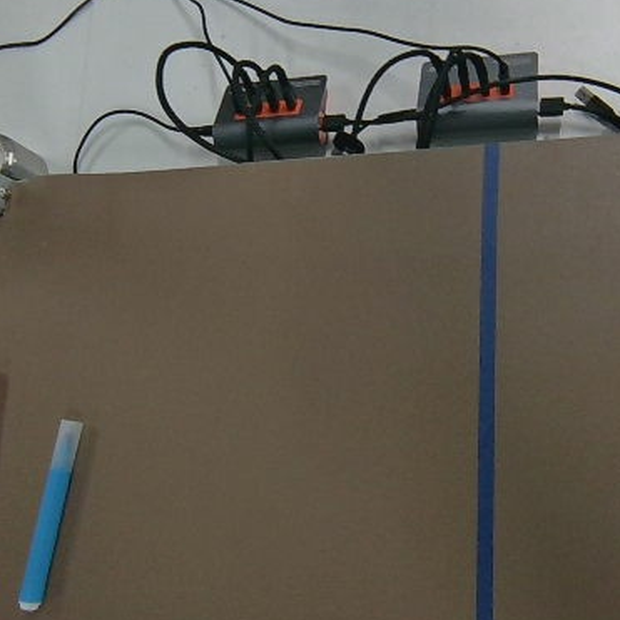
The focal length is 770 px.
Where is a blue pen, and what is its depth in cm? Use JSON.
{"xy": [39, 564], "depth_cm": 53.5}
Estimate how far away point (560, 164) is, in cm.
51.2
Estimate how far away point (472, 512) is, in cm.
47.8
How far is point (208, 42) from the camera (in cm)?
72.4
